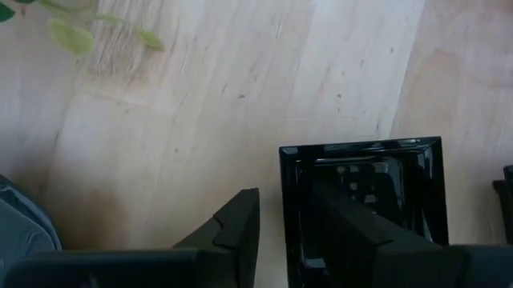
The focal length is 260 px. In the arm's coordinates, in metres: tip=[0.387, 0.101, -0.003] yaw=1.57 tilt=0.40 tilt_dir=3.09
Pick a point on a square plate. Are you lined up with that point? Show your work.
Square plate: at (361, 192)
Going straight down, the gripper lands at: (282, 191)
Offset right in the picture ≈ 0.029 m
Offset up in the picture ≈ 0.000 m
Picture right, in the arm's axes = (cos(yaw), sin(yaw)) = (cos(1.57), sin(1.57)) = (0.001, 1.000)
Picture up, in the arm's axes = (-sin(yaw), cos(yaw)) = (-1.000, 0.001)
Move = offset right × picture right + offset up × picture up = 0.029 × (0.001, 1.000) + 0.000 × (-1.000, 0.001) = (0.000, 0.029) m
New position = tip + move = (0.387, 0.101) + (0.000, 0.029) = (0.387, 0.130) m
Distance to move = √(0.000² + 0.029²) = 0.029 m
Lined up (within 0.02 m)? 0.029 ≥ 0.02, so no
